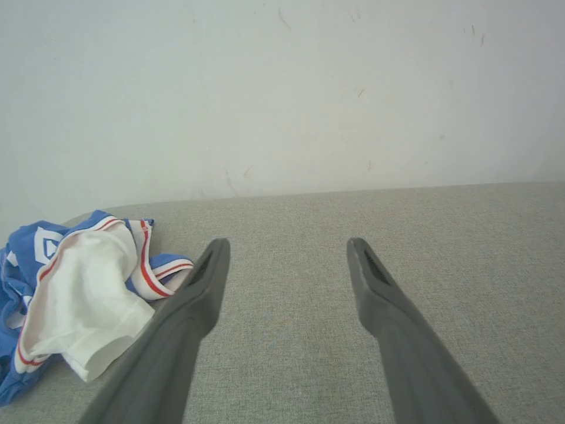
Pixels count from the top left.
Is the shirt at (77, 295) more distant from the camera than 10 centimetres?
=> Yep
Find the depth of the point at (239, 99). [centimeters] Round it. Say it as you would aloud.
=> Forty-eight centimetres
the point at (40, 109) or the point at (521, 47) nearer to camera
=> The point at (521, 47)
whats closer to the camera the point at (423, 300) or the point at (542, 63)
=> The point at (423, 300)
